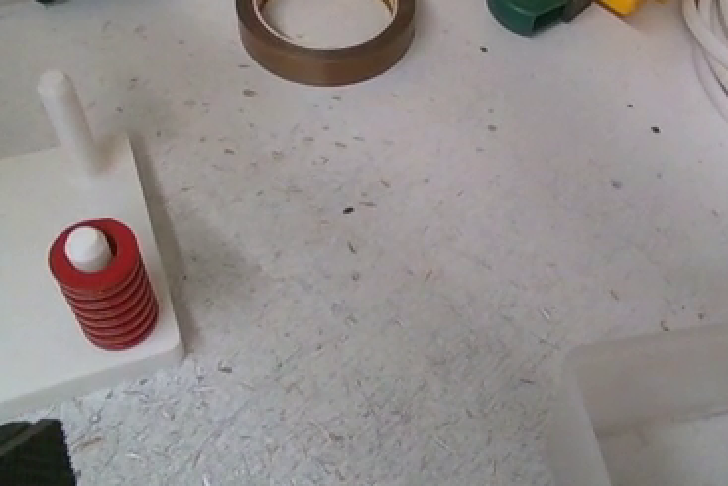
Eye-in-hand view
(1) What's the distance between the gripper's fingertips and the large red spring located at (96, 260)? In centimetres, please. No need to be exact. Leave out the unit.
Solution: 21
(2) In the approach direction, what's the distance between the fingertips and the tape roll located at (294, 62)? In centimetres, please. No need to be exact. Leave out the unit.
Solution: 31
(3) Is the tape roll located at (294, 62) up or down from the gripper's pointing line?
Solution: down
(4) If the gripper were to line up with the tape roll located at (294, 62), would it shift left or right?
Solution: left
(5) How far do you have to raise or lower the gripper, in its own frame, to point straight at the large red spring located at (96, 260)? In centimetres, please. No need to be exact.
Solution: down 7
